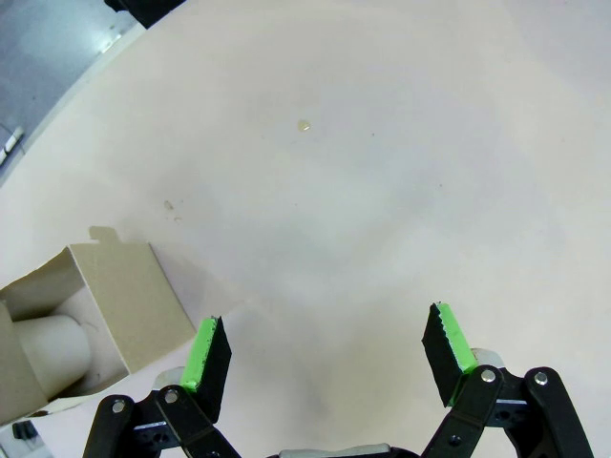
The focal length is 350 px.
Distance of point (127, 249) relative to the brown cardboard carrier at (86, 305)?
about 9.7 centimeters
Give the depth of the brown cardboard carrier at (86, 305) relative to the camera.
about 26.0 centimeters
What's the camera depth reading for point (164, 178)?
about 25.5 centimeters
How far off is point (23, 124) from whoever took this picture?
about 133.7 centimeters
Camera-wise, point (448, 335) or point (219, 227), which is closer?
point (448, 335)
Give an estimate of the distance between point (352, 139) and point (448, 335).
about 16.4 centimeters
